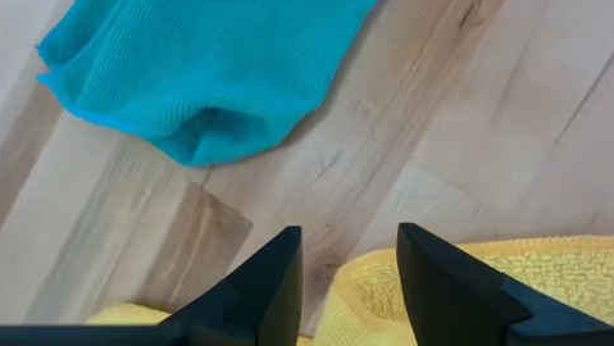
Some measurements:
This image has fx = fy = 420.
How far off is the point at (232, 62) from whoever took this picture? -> 19.1 centimetres
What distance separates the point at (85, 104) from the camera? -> 20.5 centimetres
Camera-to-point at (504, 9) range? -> 16.4 centimetres
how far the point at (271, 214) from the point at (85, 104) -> 10.9 centimetres
